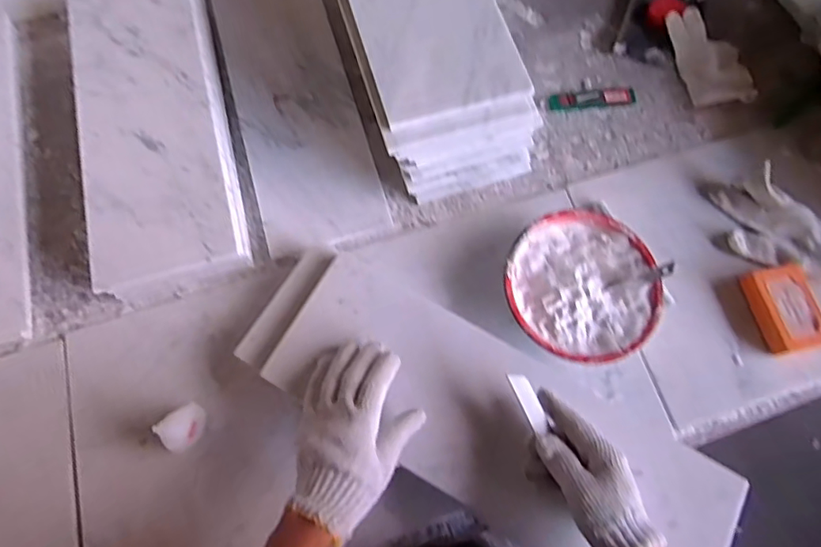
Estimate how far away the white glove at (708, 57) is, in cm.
76.3
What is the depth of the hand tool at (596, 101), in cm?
74.1
